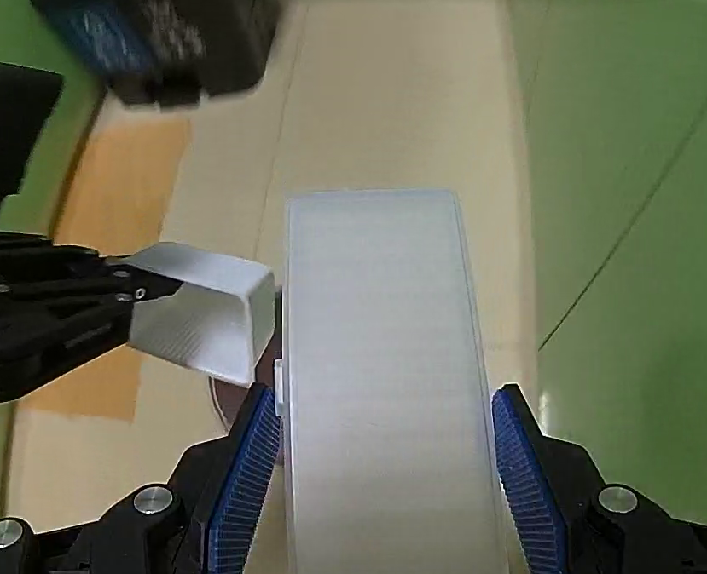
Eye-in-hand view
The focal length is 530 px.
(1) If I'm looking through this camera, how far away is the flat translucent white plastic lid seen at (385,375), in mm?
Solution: ~119 millimeters
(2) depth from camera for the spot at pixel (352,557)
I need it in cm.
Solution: ~10.4 centimeters
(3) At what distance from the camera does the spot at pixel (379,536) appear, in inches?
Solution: ~4.1 inches
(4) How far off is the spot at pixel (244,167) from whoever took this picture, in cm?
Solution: ~94.9 centimeters
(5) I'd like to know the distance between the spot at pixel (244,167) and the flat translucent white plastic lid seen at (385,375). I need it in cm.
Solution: ~89.1 centimeters
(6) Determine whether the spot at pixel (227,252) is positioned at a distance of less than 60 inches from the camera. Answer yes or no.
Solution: yes
